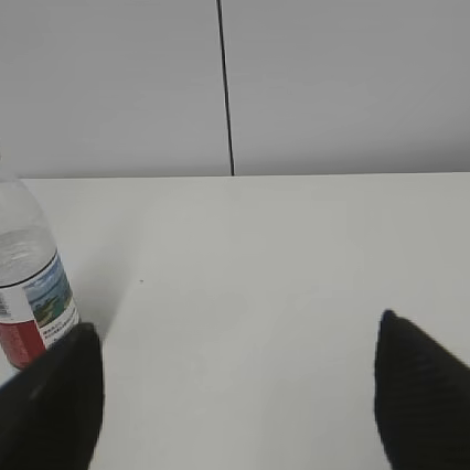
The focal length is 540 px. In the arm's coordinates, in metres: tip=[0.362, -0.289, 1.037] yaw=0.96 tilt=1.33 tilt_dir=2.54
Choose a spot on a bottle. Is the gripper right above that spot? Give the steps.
Bottle: at (6, 247)
Spot straight below the gripper: below the image
Error right in the image ≈ -0.164 m
Error up in the image ≈ 0.220 m
Image right, in the arm's axes = (cos(yaw), sin(yaw)) = (cos(0.96), sin(0.96)) = (0.574, 0.819)
Image up, in the arm's axes = (-sin(yaw), cos(yaw)) = (-0.819, 0.574)
Move = error right * image right + error up * image up = -0.164 * (0.574, 0.819) + 0.220 * (-0.819, 0.574) = (-0.274, -0.008) m
Target = tip + move = (0.362, -0.289) + (-0.274, -0.008) = (0.088, -0.297) m
Length of the move = sqrt((-0.274)^2 + (-0.008)^2) = 0.274 m
Lined up (within 0.02 m)? 0.274 >= 0.02, so no
